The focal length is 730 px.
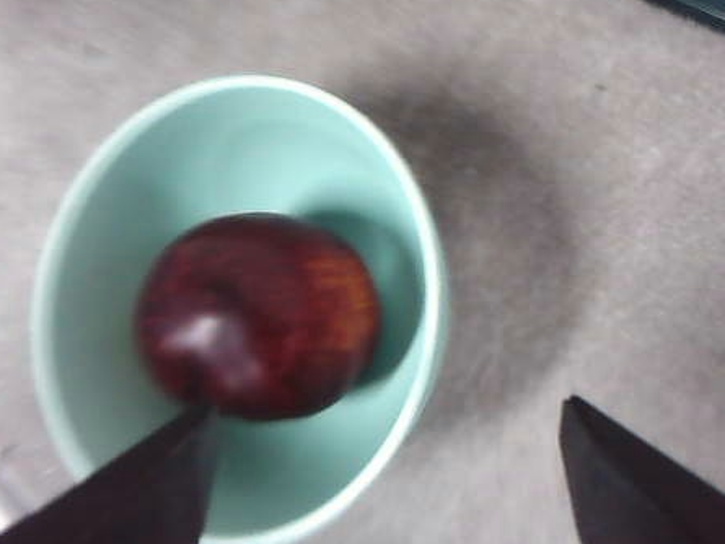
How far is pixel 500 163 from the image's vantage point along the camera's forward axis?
8.71 inches

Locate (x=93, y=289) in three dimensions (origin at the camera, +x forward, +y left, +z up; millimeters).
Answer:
(211, 76, -5)

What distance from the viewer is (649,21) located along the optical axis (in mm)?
208

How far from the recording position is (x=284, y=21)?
0.848ft

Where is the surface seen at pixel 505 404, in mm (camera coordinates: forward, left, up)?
(213, -42, -38)

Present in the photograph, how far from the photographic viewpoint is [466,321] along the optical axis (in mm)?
220

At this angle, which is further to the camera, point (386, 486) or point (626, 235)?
point (386, 486)

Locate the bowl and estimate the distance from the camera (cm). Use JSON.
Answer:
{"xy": [96, 282], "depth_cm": 21.2}

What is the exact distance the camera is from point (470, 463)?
0.706 ft

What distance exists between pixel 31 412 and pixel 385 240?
15.6 cm

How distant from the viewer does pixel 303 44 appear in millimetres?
254

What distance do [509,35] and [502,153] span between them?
3.8 cm

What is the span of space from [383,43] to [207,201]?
7.8 cm

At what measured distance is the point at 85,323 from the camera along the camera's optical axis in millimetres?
208

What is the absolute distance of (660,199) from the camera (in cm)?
20.2

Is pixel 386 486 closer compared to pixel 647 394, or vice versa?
pixel 647 394

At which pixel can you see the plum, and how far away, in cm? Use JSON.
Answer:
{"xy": [258, 316], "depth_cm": 18.4}

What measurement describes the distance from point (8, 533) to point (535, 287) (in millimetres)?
159
